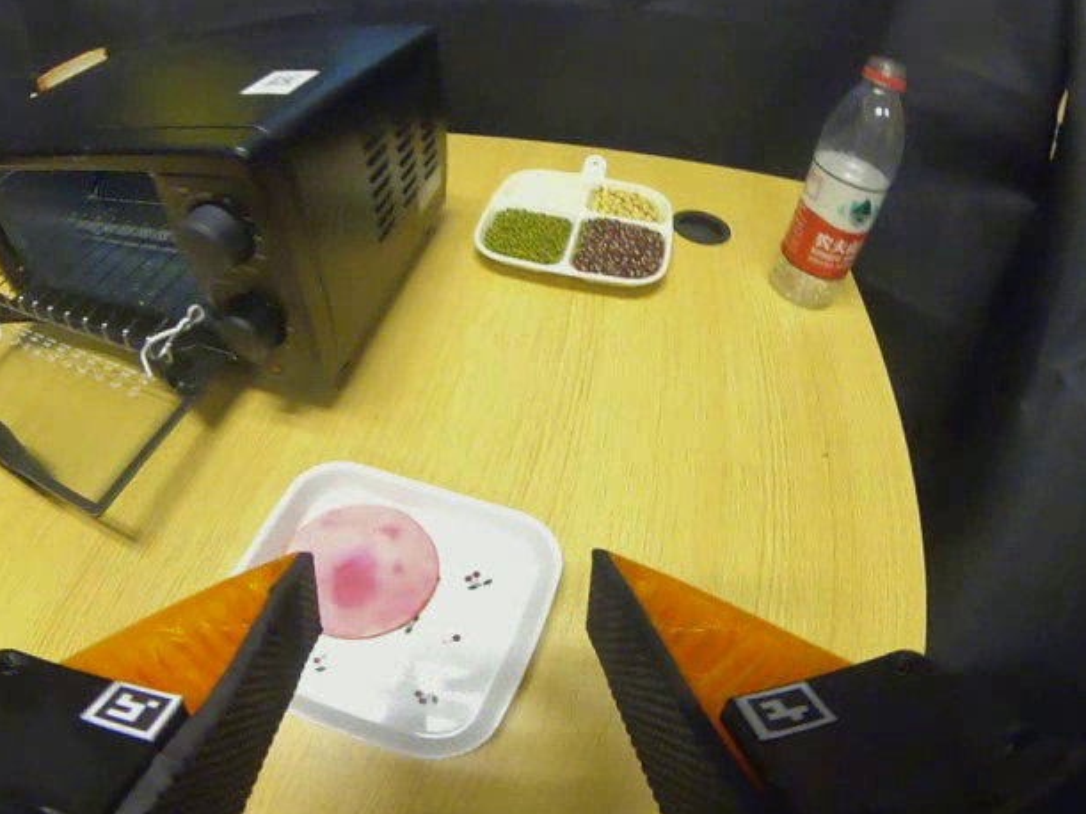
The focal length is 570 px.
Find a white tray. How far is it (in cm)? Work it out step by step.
Pixel: (543, 189)
Edges: (490, 199), (672, 233)
Apparent size = √((672 − 490)² + (233 − 199)²) = 185 px
Actual size ≈ 15.7 cm
Distance from the camera = focal length × actual size ÷ apparent size = 570 × 15.7 ÷ 185 = 48.4 cm
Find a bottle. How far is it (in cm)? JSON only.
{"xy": [857, 148], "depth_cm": 30.2}
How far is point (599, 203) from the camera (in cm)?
47.6
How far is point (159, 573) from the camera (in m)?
0.245
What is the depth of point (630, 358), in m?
0.358
